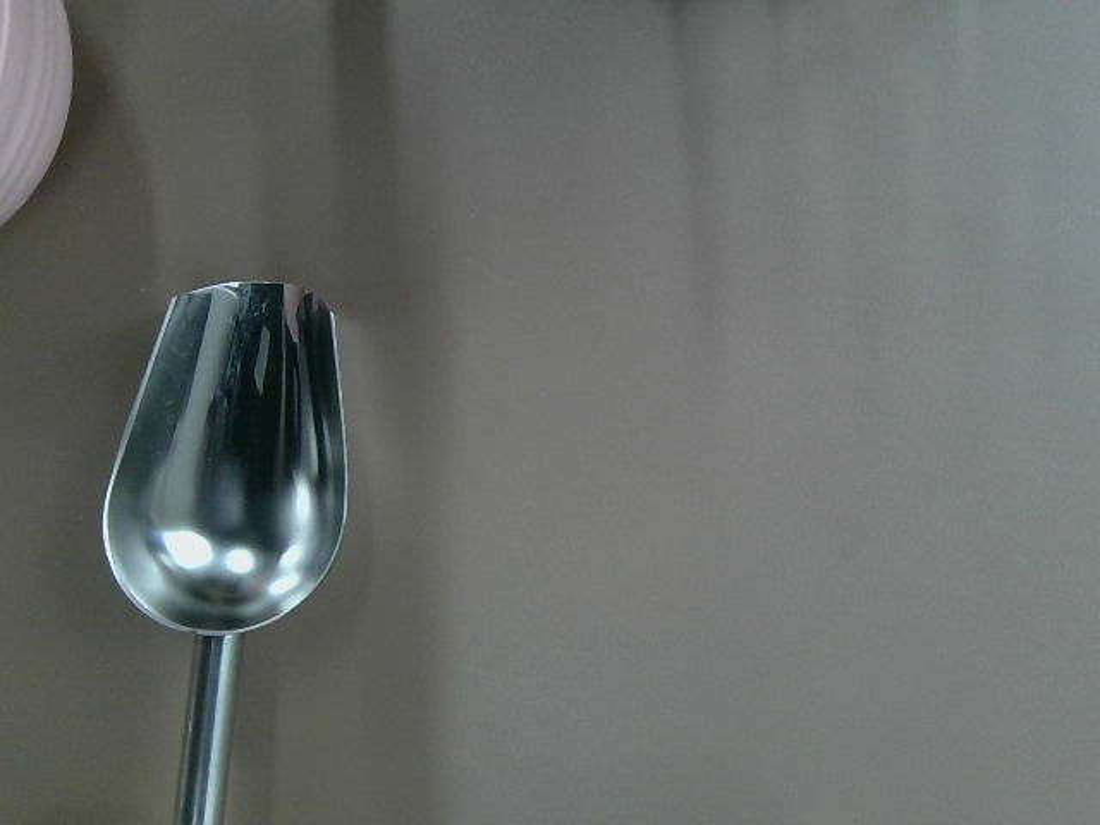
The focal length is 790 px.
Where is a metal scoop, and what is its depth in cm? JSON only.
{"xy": [227, 494], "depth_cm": 31.9}
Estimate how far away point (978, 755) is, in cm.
36.2
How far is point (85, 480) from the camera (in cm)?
35.9
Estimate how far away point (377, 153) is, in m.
0.351
